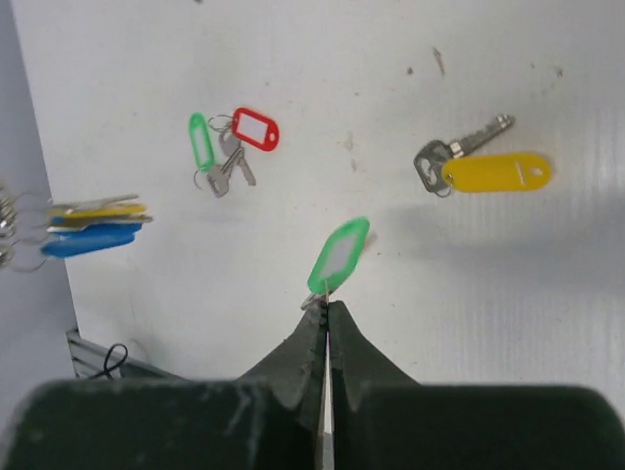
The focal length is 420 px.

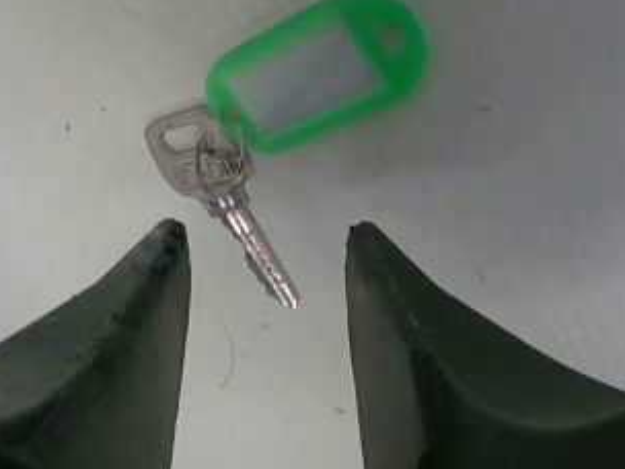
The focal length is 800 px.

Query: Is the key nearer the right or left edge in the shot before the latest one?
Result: right
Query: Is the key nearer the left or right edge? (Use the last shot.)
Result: left
